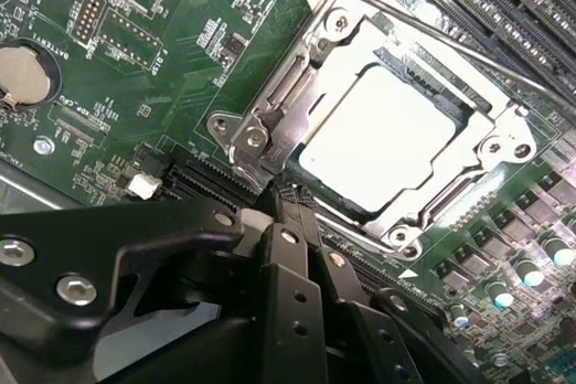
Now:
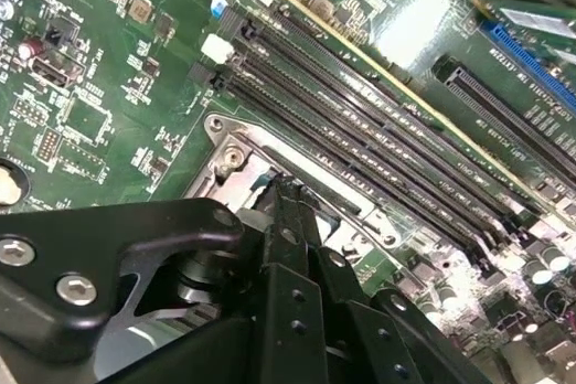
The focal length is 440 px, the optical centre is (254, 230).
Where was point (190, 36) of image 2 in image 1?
out of view
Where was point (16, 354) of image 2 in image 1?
on the gripper
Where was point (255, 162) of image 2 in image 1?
[367, 33]
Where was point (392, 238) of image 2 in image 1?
[525, 149]
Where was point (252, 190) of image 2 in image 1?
[357, 75]
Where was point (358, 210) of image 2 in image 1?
[488, 107]
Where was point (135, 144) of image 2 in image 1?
[204, 13]
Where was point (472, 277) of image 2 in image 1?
out of view
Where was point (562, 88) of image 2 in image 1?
out of view
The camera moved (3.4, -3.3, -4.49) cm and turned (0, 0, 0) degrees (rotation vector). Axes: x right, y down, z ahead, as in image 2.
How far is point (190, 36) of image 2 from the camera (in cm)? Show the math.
Same point in image 1: out of view, so can't triangulate
Estimated depth ≈ 16.0 cm
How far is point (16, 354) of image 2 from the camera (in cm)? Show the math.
Same point in image 1: it moves with the camera, so can't triangulate
Estimated depth ≈ 6.7 cm
